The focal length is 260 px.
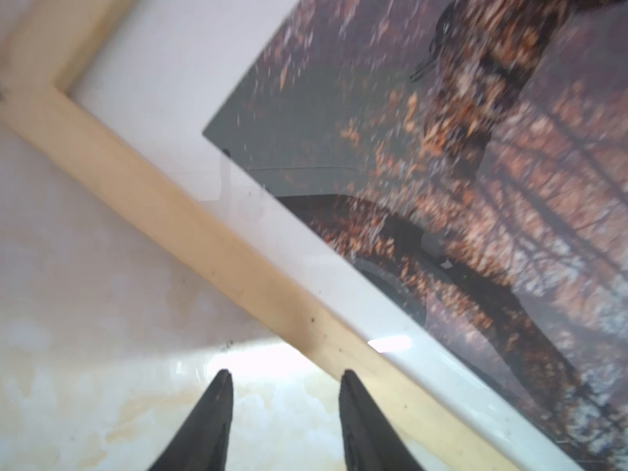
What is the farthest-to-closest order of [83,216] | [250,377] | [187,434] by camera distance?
[250,377]
[83,216]
[187,434]

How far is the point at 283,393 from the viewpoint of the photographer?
13.5 cm

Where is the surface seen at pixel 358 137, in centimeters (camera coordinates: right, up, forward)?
(1.9, 4.0, 11.8)

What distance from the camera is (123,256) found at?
11.0cm

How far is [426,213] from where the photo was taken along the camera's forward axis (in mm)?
128

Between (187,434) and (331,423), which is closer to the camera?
(187,434)

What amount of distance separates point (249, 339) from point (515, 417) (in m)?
0.15

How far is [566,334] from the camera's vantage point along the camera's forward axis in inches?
6.13

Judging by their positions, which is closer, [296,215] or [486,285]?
[296,215]

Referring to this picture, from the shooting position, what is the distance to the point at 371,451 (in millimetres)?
65

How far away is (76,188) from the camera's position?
10.3 centimetres

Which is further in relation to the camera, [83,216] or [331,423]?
[331,423]

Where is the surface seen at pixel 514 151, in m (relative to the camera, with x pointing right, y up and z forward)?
(0.091, 0.036, 0.131)

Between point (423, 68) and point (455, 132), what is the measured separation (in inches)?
1.17

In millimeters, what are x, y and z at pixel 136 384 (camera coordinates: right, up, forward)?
(-86, -67, 118)

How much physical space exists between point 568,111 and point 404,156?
0.08m

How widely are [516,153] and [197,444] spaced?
0.529 ft

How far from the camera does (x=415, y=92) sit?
0.394 feet

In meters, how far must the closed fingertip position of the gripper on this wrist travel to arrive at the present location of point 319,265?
0.05

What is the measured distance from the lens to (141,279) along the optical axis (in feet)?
0.37

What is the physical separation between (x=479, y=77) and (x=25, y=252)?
21.1 centimetres

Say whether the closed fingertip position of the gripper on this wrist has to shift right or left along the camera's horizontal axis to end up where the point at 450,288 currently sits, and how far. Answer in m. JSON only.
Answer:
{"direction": "right", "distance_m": 0.077}

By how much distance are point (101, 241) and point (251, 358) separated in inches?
3.41

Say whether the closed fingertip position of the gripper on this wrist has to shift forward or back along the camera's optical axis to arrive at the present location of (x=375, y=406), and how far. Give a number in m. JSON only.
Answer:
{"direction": "back", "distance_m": 0.018}

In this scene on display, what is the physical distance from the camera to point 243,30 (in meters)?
0.10

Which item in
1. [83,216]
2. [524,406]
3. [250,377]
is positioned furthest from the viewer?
[524,406]

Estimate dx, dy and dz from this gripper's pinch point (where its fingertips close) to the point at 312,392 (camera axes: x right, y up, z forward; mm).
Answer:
(10, -26, 45)
